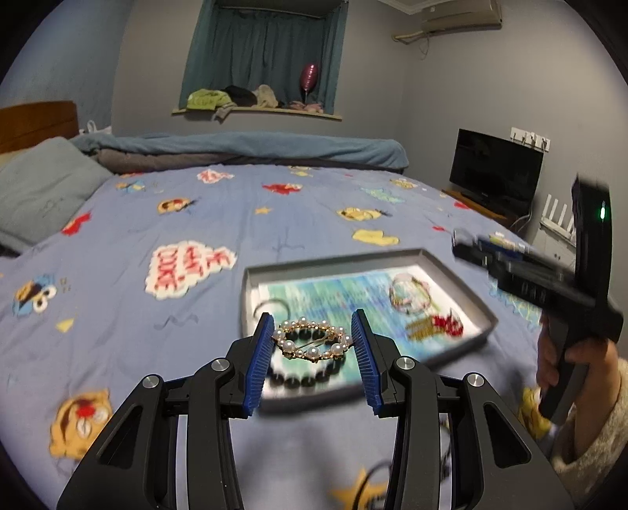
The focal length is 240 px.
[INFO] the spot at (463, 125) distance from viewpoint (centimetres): 149
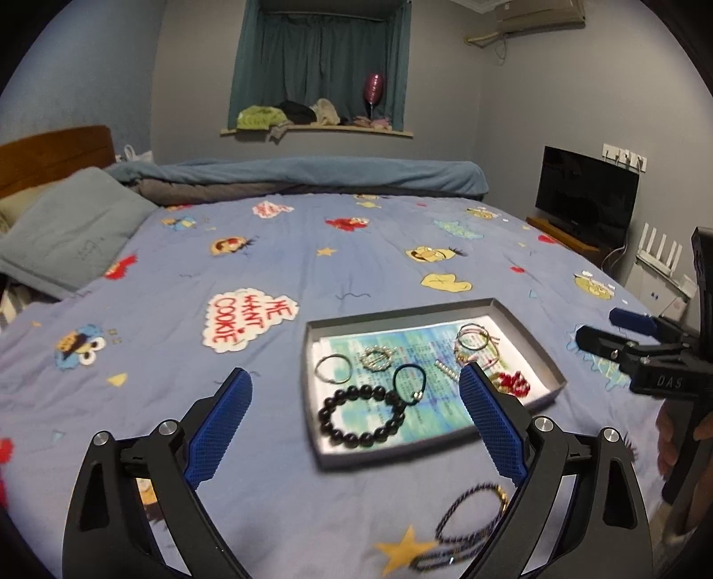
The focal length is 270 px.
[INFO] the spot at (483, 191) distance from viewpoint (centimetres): 120
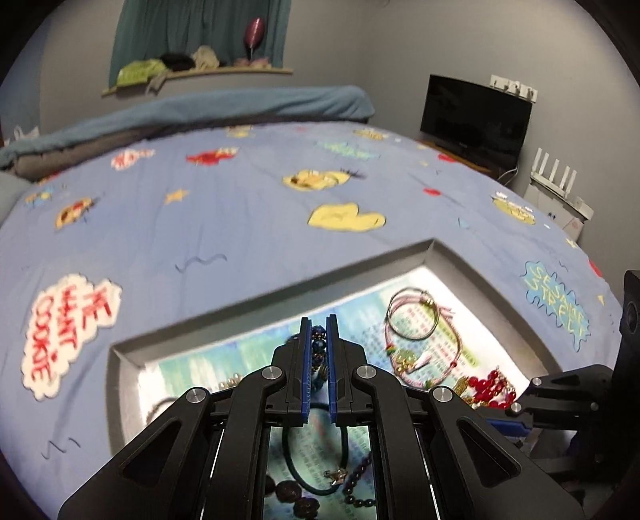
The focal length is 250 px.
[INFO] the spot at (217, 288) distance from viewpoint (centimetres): 21
